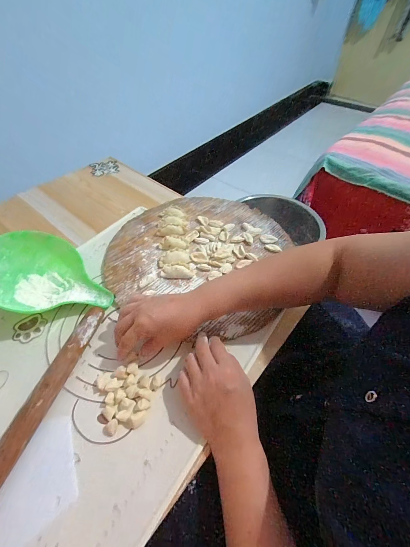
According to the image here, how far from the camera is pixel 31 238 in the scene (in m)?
0.411

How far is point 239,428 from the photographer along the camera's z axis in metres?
0.290

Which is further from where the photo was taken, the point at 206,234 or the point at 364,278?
the point at 206,234

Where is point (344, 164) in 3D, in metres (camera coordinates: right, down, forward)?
(0.456, -0.357, 0.823)

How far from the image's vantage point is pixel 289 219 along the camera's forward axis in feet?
2.683

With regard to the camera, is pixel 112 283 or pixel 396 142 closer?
pixel 112 283

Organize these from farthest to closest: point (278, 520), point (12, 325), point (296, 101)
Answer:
1. point (296, 101)
2. point (12, 325)
3. point (278, 520)

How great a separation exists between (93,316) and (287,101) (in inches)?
97.16

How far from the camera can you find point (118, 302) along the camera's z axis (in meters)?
0.422

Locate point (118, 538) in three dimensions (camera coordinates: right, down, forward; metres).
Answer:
(-0.086, 0.263, 0.250)

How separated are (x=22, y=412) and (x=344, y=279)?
438 millimetres

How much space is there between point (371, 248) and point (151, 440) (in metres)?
0.365

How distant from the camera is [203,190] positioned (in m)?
1.699

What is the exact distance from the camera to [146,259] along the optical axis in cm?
47.8

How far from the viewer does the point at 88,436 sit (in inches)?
12.16

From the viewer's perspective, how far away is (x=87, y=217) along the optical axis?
56.5 cm

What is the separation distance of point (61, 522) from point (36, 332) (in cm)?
24.2

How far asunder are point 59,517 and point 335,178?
0.972m

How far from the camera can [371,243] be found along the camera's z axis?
324 millimetres

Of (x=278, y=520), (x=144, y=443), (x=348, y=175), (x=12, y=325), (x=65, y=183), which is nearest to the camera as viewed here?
(x=278, y=520)

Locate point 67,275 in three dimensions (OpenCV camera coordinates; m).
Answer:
(-0.247, 0.004, 0.452)

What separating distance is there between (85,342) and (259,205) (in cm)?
65.3

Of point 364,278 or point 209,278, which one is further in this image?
point 209,278
